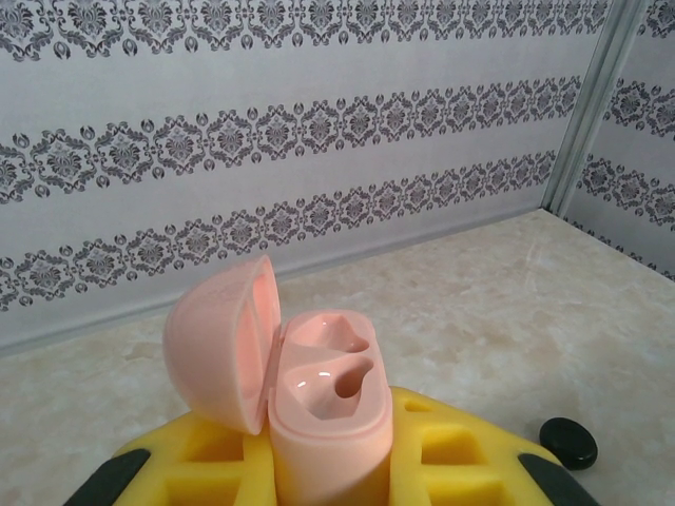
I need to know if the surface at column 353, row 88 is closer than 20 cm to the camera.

no

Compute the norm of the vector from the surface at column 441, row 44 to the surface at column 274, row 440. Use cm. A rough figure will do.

roughly 61 cm

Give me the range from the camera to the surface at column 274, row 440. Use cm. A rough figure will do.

It's 6 cm away.

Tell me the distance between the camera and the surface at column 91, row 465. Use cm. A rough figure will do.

38 cm.

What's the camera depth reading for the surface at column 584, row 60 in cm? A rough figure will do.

Maybe 69 cm.

